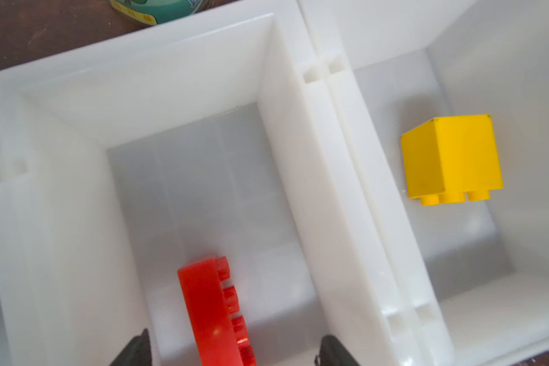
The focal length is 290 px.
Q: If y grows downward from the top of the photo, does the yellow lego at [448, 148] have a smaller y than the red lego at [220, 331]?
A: Yes
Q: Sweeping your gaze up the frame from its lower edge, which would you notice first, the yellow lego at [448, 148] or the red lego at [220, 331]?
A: The red lego
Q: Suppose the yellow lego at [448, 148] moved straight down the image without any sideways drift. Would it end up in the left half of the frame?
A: No
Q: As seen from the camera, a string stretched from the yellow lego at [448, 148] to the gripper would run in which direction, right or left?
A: Left
